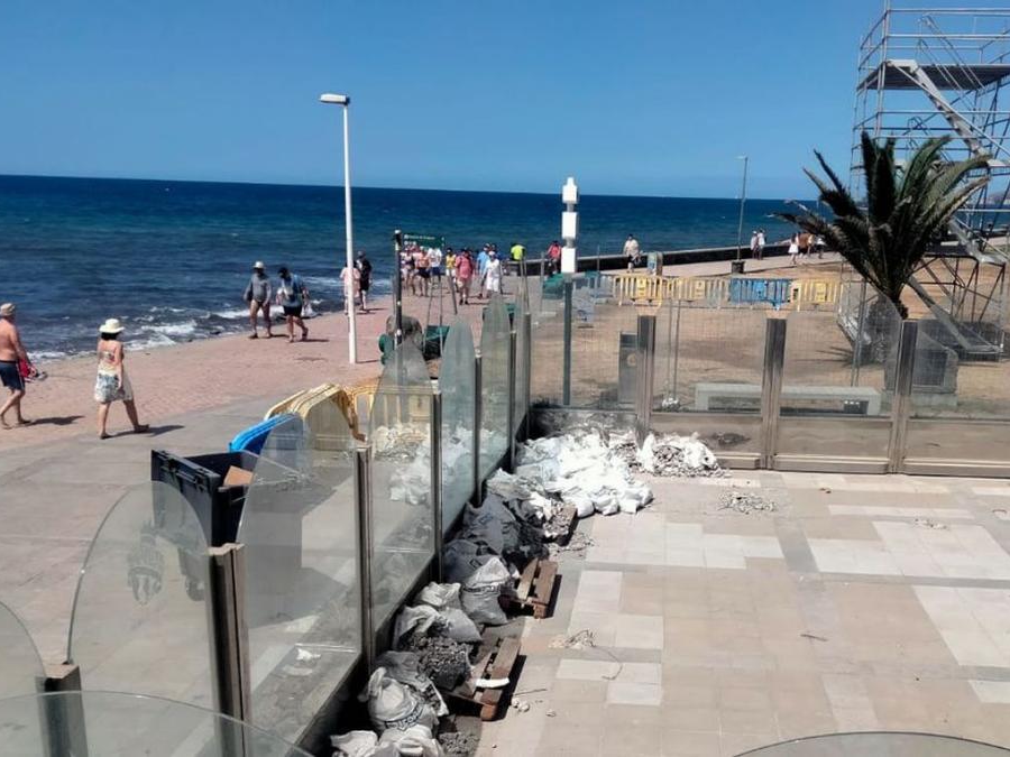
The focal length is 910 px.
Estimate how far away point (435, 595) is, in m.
6.211
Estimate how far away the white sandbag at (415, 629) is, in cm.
571.1
